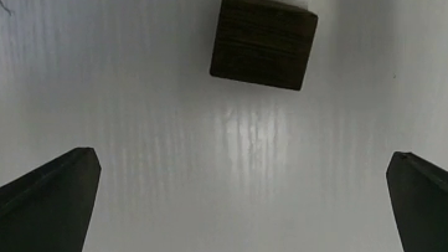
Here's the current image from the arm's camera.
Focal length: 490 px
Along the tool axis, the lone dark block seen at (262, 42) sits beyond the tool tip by 50 millimeters.
